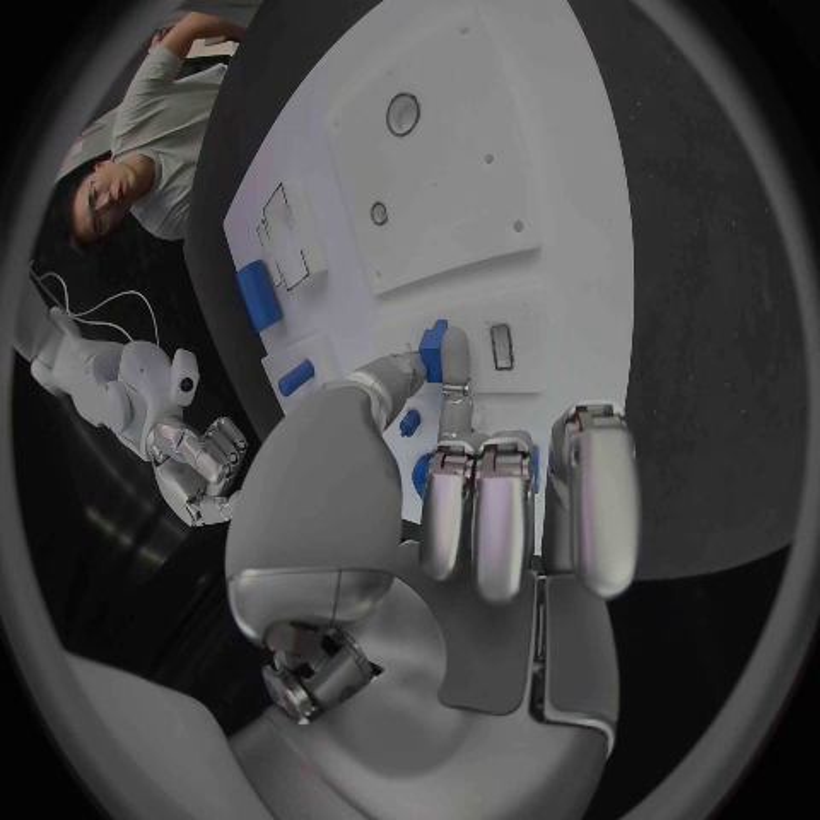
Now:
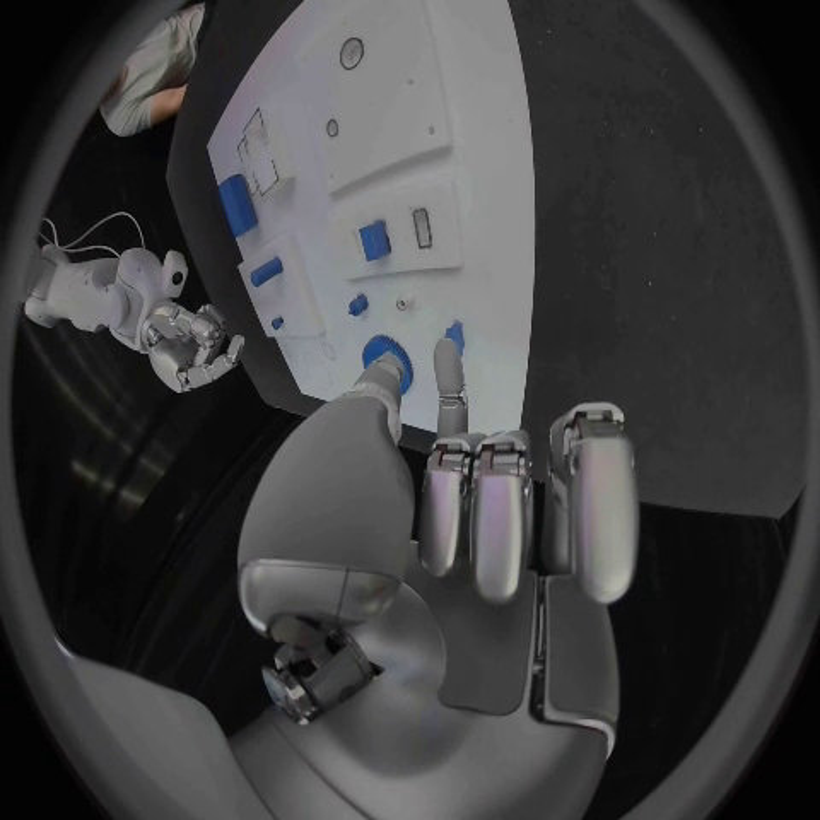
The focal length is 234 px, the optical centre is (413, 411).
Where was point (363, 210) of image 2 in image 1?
[421, 319]
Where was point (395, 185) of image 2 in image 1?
[463, 290]
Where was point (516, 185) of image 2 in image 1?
[613, 296]
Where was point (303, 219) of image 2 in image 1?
[339, 320]
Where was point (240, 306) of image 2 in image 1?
[264, 399]
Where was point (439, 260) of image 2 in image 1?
[521, 384]
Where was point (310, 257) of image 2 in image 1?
[348, 364]
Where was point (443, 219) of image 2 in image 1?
[529, 339]
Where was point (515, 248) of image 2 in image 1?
[607, 369]
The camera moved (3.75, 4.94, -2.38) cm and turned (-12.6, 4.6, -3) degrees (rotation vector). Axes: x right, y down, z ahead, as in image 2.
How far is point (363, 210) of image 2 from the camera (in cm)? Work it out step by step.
Same point in image 1: (421, 319)
Lens distortion: too large to triangulate
Estimated depth ≈ 15.8 cm
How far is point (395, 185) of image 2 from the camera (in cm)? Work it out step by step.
Same point in image 1: (463, 290)
Lens distortion: too large to triangulate
Estimated depth ≈ 14.3 cm
